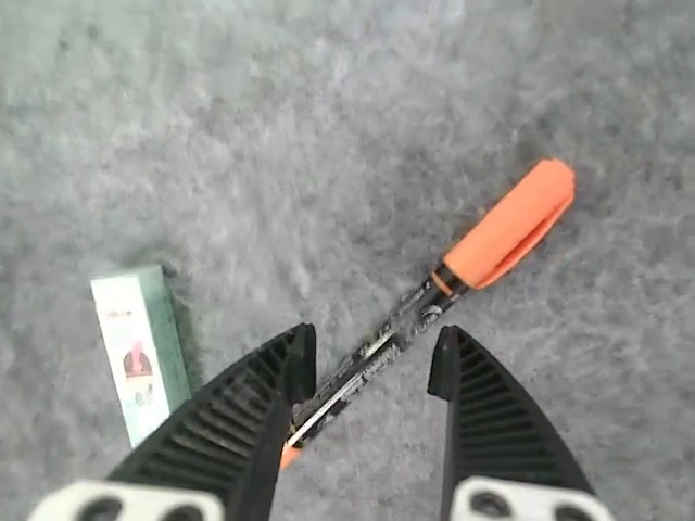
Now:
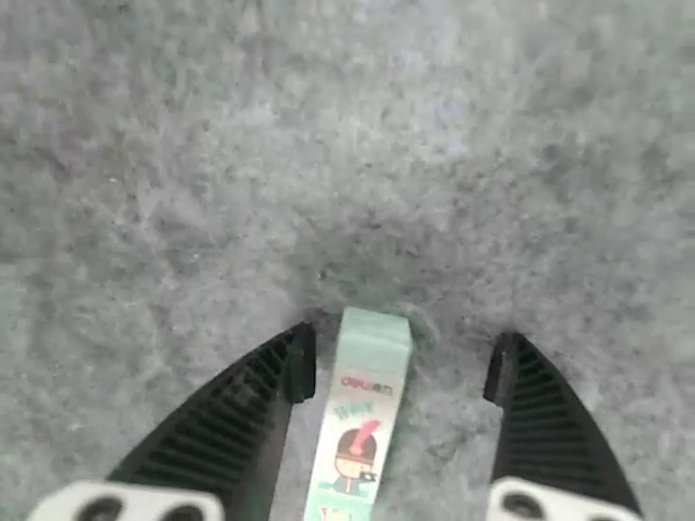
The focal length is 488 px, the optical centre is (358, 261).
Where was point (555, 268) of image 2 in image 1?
[244, 197]
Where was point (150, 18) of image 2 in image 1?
out of view
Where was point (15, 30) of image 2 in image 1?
out of view
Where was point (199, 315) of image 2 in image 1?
[27, 319]
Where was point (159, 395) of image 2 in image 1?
[22, 390]
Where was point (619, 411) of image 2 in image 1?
[337, 286]
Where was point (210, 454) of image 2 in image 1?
on the gripper
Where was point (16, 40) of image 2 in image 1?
out of view
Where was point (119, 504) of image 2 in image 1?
on the gripper
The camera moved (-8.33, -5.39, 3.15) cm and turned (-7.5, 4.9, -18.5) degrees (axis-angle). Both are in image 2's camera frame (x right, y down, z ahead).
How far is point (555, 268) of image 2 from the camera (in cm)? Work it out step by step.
Same point in image 1: (244, 197)
Lens distortion: small
Without the rotation = (244, 197) rotated by (7.5, -4.9, 18.5) degrees = (234, 87)
Shift in x = 234 - 555 = -321 px
Pixels from centre = 234 - 358 = -124 px
Depth = (focal length * move right - pixels from centre * move ahead) / shift = (488 * (-8.33) - (-124) * 3.15) / (-321) = (-4065.04 - (-390.6)) / (-321) = -3674.44 / (-321) = 11.4 cm
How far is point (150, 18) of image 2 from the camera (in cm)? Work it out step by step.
Same point in image 1: out of view, so can't triangulate
Estimated depth ≈ 10.9 cm
